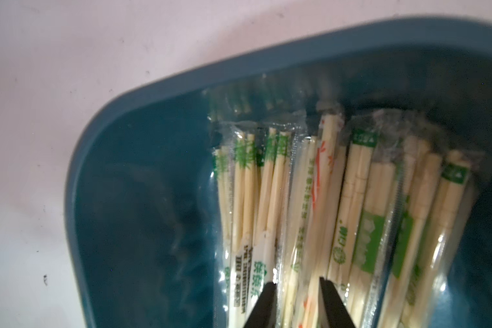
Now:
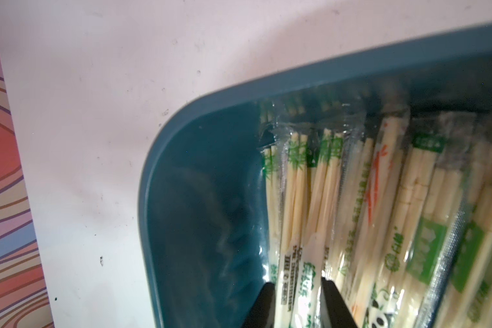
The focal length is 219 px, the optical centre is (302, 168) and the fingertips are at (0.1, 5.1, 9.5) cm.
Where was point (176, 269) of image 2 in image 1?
[118, 275]
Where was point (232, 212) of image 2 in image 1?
[185, 214]
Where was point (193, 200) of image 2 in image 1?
[140, 200]
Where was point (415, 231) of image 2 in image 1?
[357, 224]
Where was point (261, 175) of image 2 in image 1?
[213, 177]
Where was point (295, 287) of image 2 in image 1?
[247, 287]
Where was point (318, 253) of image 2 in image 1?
[269, 252]
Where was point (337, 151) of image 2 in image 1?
[282, 149]
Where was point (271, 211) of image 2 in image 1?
[224, 212]
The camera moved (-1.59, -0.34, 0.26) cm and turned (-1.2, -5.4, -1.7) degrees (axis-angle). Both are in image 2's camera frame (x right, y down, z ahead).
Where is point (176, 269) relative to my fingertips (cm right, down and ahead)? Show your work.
Match in image 1: (118, 275)
Lens distortion: small
Corrected for the turn = (118, 275) rotated by (1.2, 5.4, 1.7) degrees = (149, 257)
Parallax in x = 149 − 176 = -27 px
Pixels from centre = 149 − 302 = -153 px
Depth = (focal length × move right − pixels from centre × move ahead) / parallax = (219 × (-1.59) − (-153) × 0.26) / (-27) = (-348.21 − (-39.78)) / (-27) = -308.43 / (-27) = 11.4 cm
Right of the camera ≈ -6.6 cm
Down from the camera ≈ 4.9 cm
Offset = (right, down, depth) − fingertips = (-6.6, 4.9, 11.4) − (0.1, 5.1, 9.5) = (-6.7, -0.2, 1.9) cm
Between the fingers? no
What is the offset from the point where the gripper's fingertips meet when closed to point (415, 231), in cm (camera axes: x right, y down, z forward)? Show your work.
Match in image 1: (357, 224)
Lens distortion: small
Corrected for the turn = (357, 224) rotated by (1.2, 5.4, 1.7) degrees = (378, 223)
Parallax in x = 378 − 415 = -37 px
Pixels from centre = 378 − 302 = 76 px
Depth = (focal length × move right − pixels from centre × move ahead) / parallax = (219 × (-1.59) − 76 × 0.26) / (-37) = (-348.21 − 19.76) / (-37) = -367.97 / (-37) = 9.9 cm
Right of the camera ≈ 5.1 cm
Down from the camera ≈ 2.7 cm
Offset = (right, down, depth) − fingertips = (5.1, 2.7, 9.9) − (0.1, 5.1, 9.5) = (5.0, -2.4, 0.4) cm
Between the fingers? no
